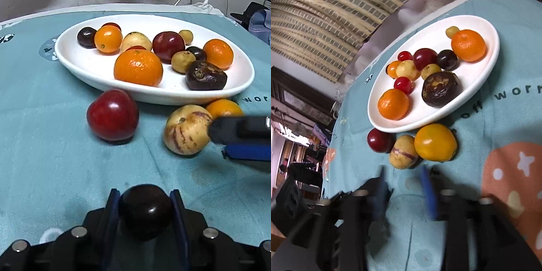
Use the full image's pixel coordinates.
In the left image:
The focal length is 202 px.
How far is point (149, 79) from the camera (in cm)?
17.1
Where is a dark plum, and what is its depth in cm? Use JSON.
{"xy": [145, 211], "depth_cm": 10.0}
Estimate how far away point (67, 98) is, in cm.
18.6
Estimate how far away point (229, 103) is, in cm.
16.2
